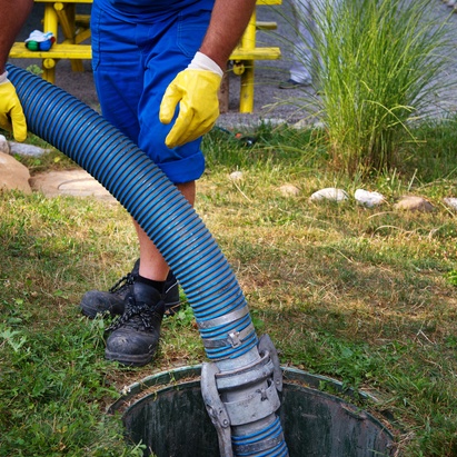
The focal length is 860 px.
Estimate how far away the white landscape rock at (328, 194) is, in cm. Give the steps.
Edges: (310, 195), (348, 197)
Actual size ≈ 18.6 cm
Size in pixels = √((348 − 310)² + (197 − 195)²) = 38 px
Distance from the camera = focal length × actual size / size in pixels = 860 × 18.6 / 38 = 420.9 cm
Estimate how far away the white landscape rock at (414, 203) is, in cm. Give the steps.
Edges: (394, 205), (433, 206)
Actual size ≈ 19.4 cm
Size in pixels = √((433 − 394)² + (206 − 205)²) = 39 px
Distance from the camera = focal length × actual size / size in pixels = 860 × 19.4 / 39 = 427.8 cm
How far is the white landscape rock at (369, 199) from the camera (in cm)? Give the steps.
Edges: (353, 195), (385, 201)
Actual size ≈ 16.0 cm
Size in pixels = √((385 − 353)² + (201 − 195)²) = 33 px
Distance from the camera = focal length × actual size / size in pixels = 860 × 16.0 / 33 = 417.0 cm
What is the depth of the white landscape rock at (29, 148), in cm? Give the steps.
Edges: (9, 146), (50, 152)
Actual size ≈ 23.4 cm
Size in pixels = √((50 − 9)² + (152 − 146)²) = 41 px
Distance from the camera = focal length × actual size / size in pixels = 860 × 23.4 / 41 = 490.8 cm
